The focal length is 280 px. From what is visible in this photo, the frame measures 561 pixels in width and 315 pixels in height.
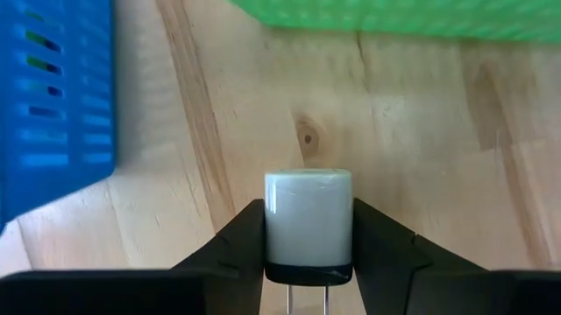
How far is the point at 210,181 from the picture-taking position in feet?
0.381

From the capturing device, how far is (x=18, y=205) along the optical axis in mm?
72

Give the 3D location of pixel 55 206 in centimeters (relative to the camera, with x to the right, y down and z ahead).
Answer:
(-10.3, 2.1, 12.7)

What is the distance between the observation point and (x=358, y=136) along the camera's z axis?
107 millimetres

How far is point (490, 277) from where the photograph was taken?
0.041 meters

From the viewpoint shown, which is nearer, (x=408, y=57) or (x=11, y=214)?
(x=11, y=214)

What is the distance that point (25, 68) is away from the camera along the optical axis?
0.075m

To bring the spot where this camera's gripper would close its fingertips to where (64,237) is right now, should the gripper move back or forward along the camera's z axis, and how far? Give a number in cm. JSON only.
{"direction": "forward", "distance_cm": 1.8}

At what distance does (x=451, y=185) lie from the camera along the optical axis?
0.102 m

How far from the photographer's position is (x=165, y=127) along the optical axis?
11.8cm

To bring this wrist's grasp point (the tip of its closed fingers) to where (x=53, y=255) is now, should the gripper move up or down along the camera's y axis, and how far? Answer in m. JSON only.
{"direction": "down", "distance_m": 0.025}

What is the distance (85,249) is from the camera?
0.126 m

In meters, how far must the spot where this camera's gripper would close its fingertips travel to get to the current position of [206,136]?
0.051

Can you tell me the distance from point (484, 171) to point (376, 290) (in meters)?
0.060

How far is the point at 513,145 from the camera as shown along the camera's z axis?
99 mm

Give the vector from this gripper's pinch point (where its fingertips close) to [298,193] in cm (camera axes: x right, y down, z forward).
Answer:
(-0.6, -0.9, -2.6)

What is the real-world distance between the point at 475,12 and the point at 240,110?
0.268ft

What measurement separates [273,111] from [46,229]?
11.8cm

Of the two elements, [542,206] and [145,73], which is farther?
[145,73]

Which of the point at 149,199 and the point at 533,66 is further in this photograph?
the point at 149,199

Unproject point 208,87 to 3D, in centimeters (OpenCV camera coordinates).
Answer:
(-3.0, -2.9, 11.5)

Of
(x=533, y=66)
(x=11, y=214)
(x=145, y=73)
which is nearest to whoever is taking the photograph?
(x=11, y=214)

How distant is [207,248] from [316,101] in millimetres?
68

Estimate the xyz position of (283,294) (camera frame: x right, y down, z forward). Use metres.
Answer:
(0.000, 0.054, 0.113)

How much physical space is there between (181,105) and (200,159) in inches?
0.94

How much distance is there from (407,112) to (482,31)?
3.4 centimetres

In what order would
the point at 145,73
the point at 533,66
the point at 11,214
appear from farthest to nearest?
the point at 145,73 > the point at 533,66 > the point at 11,214
